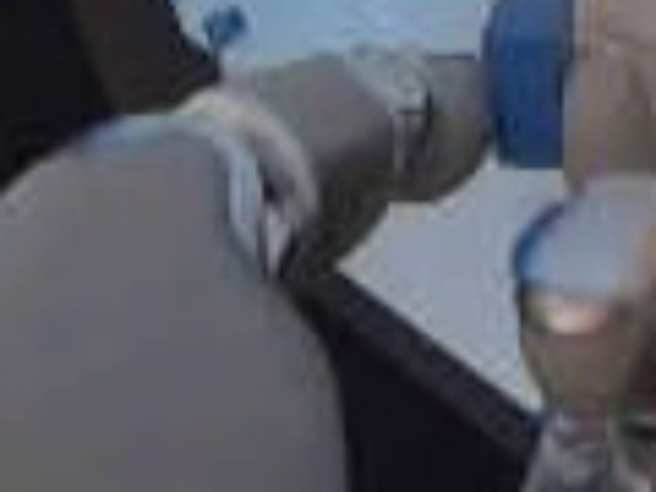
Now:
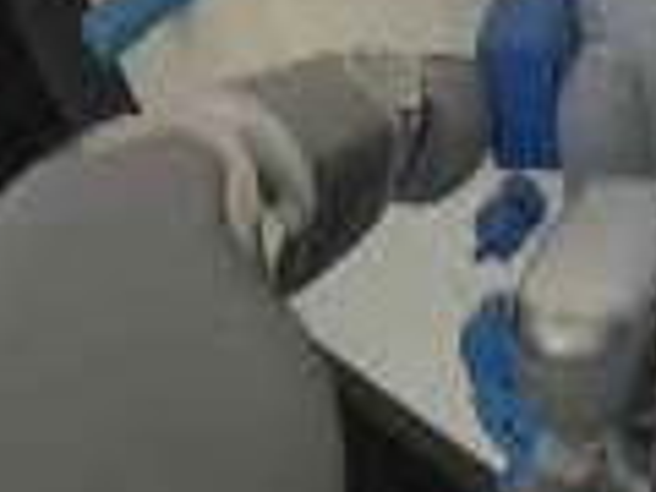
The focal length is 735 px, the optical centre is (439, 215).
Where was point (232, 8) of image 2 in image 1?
out of view
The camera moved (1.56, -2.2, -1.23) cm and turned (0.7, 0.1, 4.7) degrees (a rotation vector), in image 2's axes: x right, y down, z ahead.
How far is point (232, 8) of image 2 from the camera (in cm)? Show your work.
In image 1: out of view, so can't triangulate
Depth ≈ 23.7 cm
